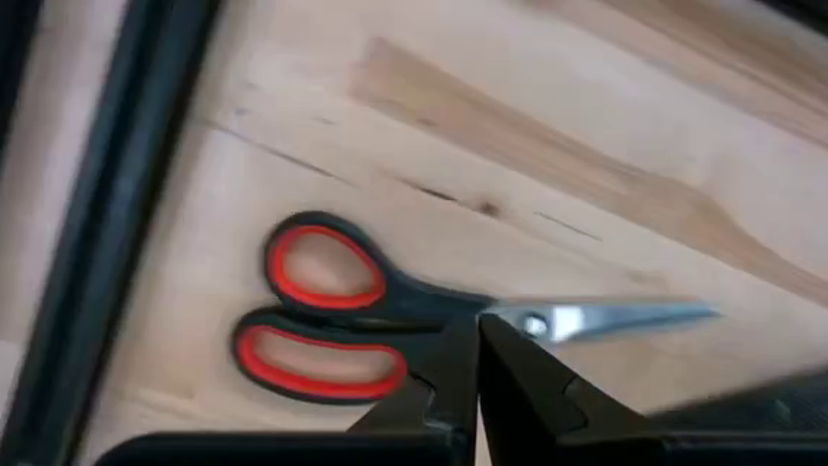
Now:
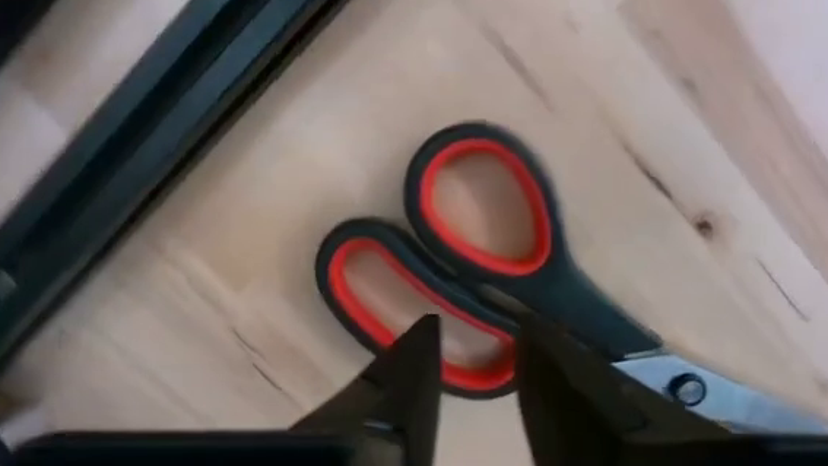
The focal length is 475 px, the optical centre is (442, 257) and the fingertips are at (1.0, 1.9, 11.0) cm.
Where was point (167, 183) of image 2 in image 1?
[105, 350]
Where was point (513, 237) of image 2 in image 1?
[359, 278]
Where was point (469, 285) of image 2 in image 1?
[342, 324]
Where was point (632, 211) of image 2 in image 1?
[432, 222]
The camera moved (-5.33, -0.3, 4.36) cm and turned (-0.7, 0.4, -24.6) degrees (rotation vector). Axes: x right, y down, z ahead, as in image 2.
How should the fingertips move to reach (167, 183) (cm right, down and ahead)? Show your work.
Match in image 1: (105, 350)
Lens distortion: small
Without the rotation = (105, 350) rotated by (0.7, -0.4, 24.6) degrees = (93, 195)
Disparity in x = 93 − 167 = -74 px
Pixels from centre = 93 − 442 = -349 px
Depth = (focal length × move right − pixels from centre × move ahead) / disparity = (475 × (-5.33) − (-349) × 4.36) / (-74) = (-2531.75 − (-1521.64)) / (-74) = -1010.11 / (-74) = 13.7 cm
Right of the camera = (x − centre x) × depth / focal length = (167 − 442) × 13.7 / 475 = -7.9 cm
Down from the camera = (y − centre y) × depth / focal length = (183 − 257) × 13.7 / 475 = -2.1 cm
From the fingertips = (right, down, depth) − fingertips = (-7.9, -2.1, 13.7) − (1.0, 1.9, 11.0) = (-8.9, -4.0, 2.7) cm
Is that point where the fingertips would close? no
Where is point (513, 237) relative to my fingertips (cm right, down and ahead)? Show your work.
Match in image 1: (359, 278)
Lens distortion: small
Without the rotation = (359, 278) rotated by (0.7, -0.4, 24.6) degrees = (356, 235)
Disparity in x = 356 − 513 = -157 px
Pixels from centre = 356 − 442 = -86 px
Depth = (focal length × move right − pixels from centre × move ahead) / disparity = (475 × (-5.33) − (-86) × 4.36) / (-157) = (-2531.75 − (-374.96)) / (-157) = -2156.79 / (-157) = 13.7 cm
Right of the camera = (x − centre x) × depth / focal length = (513 − 442) × 13.7 / 475 = 2.0 cm
Down from the camera = (y − centre y) × depth / focal length = (237 − 257) × 13.7 / 475 = -0.6 cm
From the fingertips = (right, down, depth) − fingertips = (2.0, -0.6, 13.7) − (1.0, 1.9, 11.0) = (1.0, -2.5, 2.7) cm
Is that point where the fingertips would close? no
